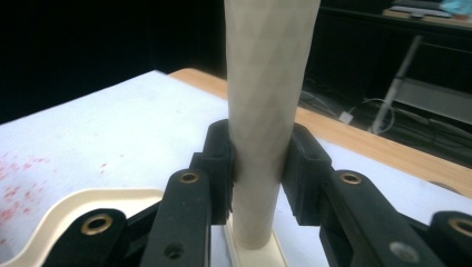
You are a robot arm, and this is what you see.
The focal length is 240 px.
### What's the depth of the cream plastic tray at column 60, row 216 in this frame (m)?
0.232 m

